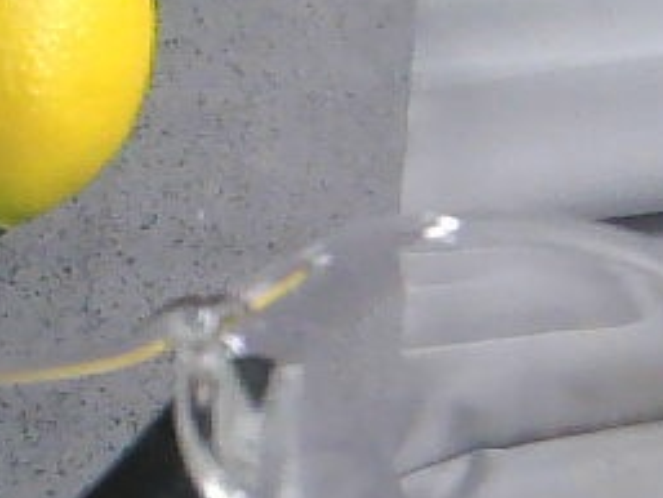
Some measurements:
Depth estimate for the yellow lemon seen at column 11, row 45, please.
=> It's about 28.2 cm away.
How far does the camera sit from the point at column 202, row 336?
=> Approximately 12.0 cm.
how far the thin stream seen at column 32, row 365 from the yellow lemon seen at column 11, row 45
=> Looks like 14.6 cm.
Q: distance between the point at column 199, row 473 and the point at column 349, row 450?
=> Approximately 3.5 cm.
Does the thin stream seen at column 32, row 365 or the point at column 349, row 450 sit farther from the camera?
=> The thin stream seen at column 32, row 365, by depth.
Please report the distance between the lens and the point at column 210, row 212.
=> I'd estimate 49.7 cm.
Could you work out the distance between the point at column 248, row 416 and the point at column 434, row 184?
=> It comes to 56.2 cm.
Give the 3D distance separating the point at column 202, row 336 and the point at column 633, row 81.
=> approx 55.4 cm
